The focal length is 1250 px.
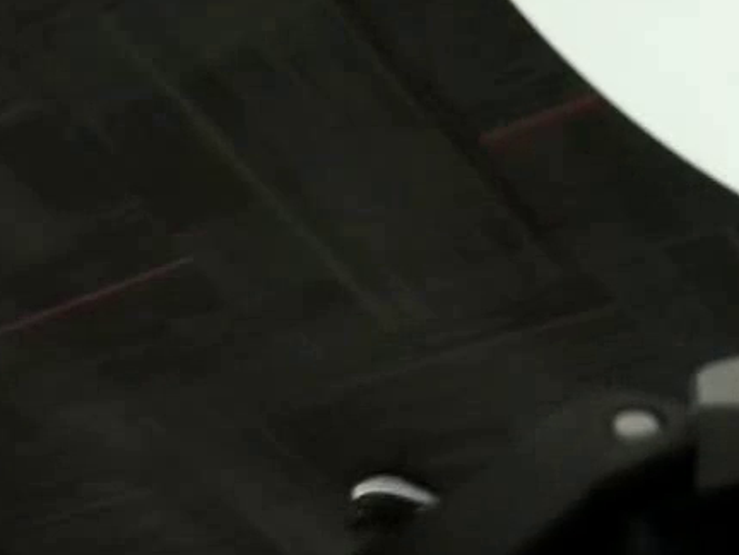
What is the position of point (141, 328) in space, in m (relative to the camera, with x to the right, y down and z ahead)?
(-0.380, 0.084, 2.329)

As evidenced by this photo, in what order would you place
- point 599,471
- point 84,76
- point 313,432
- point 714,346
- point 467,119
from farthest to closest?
point 313,432, point 84,76, point 714,346, point 467,119, point 599,471

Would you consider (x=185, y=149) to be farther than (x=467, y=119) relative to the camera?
Yes

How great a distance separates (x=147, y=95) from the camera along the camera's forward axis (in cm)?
184.2

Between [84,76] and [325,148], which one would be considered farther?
[84,76]

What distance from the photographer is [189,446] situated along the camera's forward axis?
260.2 cm

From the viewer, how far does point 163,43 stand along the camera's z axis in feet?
5.75

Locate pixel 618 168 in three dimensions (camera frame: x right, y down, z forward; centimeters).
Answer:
(31.0, -13.6, 155.3)

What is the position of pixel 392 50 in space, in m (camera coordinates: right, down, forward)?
(0.029, -0.280, 1.566)

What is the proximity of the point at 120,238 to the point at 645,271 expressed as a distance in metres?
0.89

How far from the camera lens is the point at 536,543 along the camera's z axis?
0.339ft

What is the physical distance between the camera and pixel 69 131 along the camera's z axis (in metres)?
1.99

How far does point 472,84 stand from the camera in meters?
1.55

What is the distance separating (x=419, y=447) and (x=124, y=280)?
1.856 ft

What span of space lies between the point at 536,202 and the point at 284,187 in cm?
38.8

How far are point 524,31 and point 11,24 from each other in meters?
0.78

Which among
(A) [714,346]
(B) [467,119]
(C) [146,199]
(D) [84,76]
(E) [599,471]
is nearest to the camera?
(E) [599,471]

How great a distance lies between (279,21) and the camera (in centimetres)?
162.2

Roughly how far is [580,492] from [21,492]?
10.952 feet

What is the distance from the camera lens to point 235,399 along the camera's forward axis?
2363 millimetres

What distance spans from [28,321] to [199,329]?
437 mm

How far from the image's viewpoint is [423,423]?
215.5cm

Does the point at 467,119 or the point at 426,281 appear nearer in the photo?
the point at 467,119
